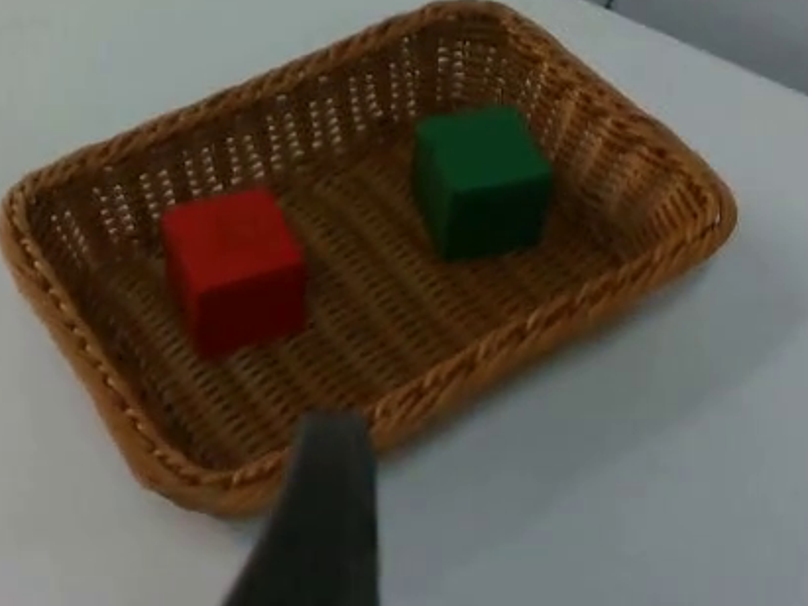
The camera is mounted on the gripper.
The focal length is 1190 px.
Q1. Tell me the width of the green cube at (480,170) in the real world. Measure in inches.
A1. 2.8 inches

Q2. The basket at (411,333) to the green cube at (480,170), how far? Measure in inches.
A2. 3.2 inches

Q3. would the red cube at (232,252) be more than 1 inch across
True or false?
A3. True

